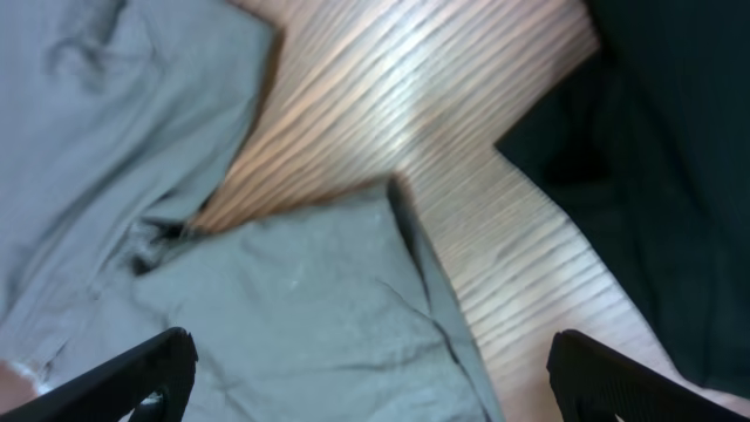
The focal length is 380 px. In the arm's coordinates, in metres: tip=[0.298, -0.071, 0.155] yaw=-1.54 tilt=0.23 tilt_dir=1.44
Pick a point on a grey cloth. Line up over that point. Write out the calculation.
Grey cloth: at (302, 294)
Going straight down, the gripper lands at: (431, 169)
Error right in the picture ≈ -0.096 m
Error up in the picture ≈ -0.112 m
Picture right, in the arm's axes = (cos(yaw), sin(yaw)) = (cos(-1.54), sin(-1.54)) = (0.031, -1.000)
Picture up, in the arm's axes = (-sin(yaw), cos(yaw)) = (1.000, 0.031)
Move = error right × picture right + error up × picture up = -0.096 × (0.031, -1.000) + (-0.112) × (1.000, 0.031) = (-0.115, 0.093) m
Goal = tip + move = (0.298, -0.071) + (-0.115, 0.093) = (0.183, 0.022) m
Length of the move = √((-0.115)² + 0.093²) = 0.148 m
Lined up before the move (within 0.02 m)? 0.148 ≥ 0.02, so no
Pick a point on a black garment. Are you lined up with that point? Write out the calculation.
Black garment: at (628, 144)
Going straight down, the gripper lands at: (431, 169)
Error right in the picture ≈ 0.098 m
Error up in the picture ≈ 0.027 m
Picture right, in the arm's axes = (cos(yaw), sin(yaw)) = (cos(-1.54), sin(-1.54)) = (0.031, -1.000)
Picture up, in the arm's axes = (-sin(yaw), cos(yaw)) = (1.000, 0.031)
Move = error right × picture right + error up × picture up = 0.098 × (0.031, -1.000) + 0.027 × (1.000, 0.031) = (0.030, -0.097) m
Goal = tip + move = (0.298, -0.071) + (0.030, -0.097) = (0.328, -0.168) m
Length of the move = √(0.030² + (-0.097)²) = 0.102 m
Lined up (within 0.02 m)? 0.102 ≥ 0.02, so no
